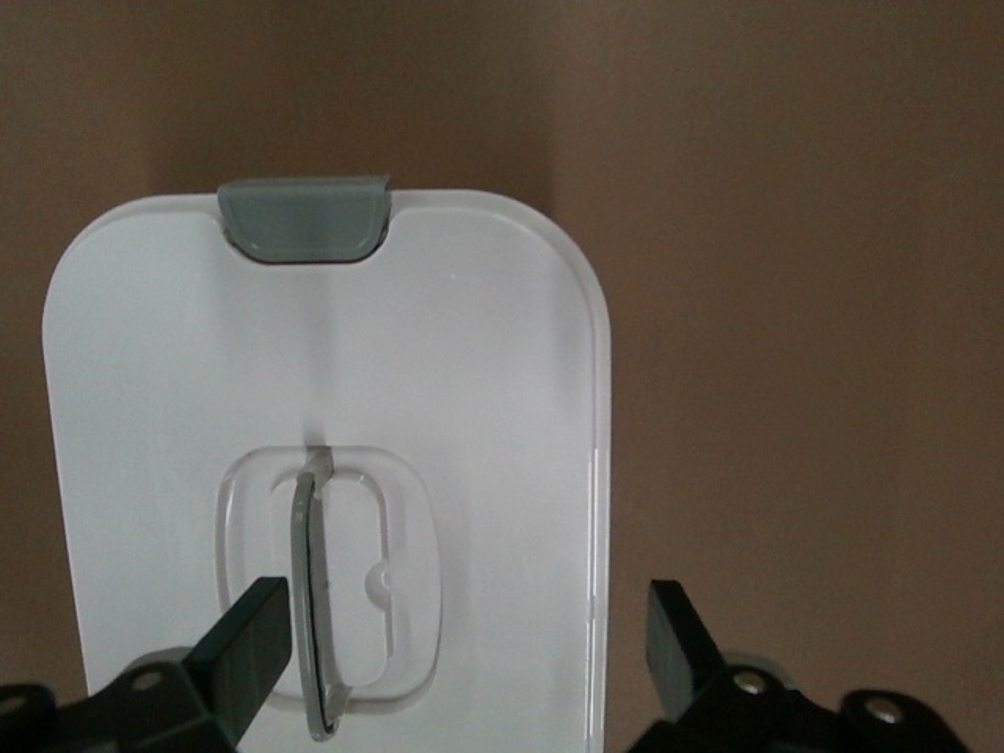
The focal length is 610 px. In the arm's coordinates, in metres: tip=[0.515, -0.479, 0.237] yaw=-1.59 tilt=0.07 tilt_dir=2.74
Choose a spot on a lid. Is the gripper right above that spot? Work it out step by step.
Lid: at (374, 430)
Going straight down, the gripper lands at: (487, 501)
Gap right in the picture ≈ -0.046 m
Gap up in the picture ≈ 0.030 m
Picture right, in the arm's axes = (cos(yaw), sin(yaw)) = (cos(-1.59), sin(-1.59)) = (-0.019, -1.000)
Picture up, in the arm's axes = (-sin(yaw), cos(yaw)) = (1.000, -0.019)
Move = gap right · picture right + gap up · picture up = -0.046 · (-0.019, -1.000) + 0.030 · (1.000, -0.019) = (0.031, 0.045) m
New position = tip + move = (0.515, -0.479) + (0.031, 0.045) = (0.546, -0.434) m
Length of the move = √(0.031² + 0.045²) = 0.055 m
Lined up (within 0.02 m)? 0.055 ≥ 0.02, so no
